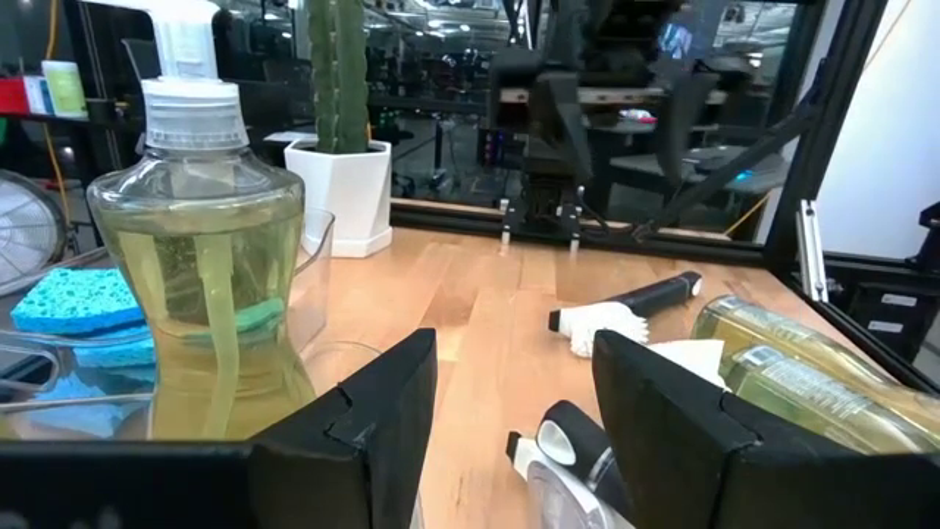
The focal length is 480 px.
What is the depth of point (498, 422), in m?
0.355
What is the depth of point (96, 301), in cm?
31.4
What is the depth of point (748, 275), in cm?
75.5
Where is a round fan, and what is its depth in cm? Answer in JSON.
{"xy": [31, 213], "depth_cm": 176.0}
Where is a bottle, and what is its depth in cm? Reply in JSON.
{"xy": [197, 212], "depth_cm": 14.3}
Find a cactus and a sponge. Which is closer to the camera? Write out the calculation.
Cactus: pixel (350, 102), depth ≈ 58.1 cm
Sponge: pixel (80, 301), depth ≈ 31.3 cm
Comparison: 31.3 < 58.1
Answer: sponge
